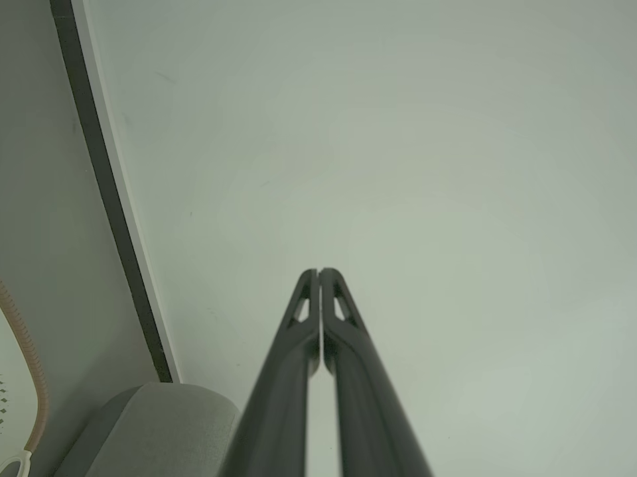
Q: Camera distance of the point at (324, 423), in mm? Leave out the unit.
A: 999
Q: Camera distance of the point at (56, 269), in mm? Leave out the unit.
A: 587
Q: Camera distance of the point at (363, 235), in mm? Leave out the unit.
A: 745
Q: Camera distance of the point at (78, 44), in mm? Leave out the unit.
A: 579
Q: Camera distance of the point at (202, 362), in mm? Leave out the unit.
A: 925
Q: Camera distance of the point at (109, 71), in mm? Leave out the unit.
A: 609
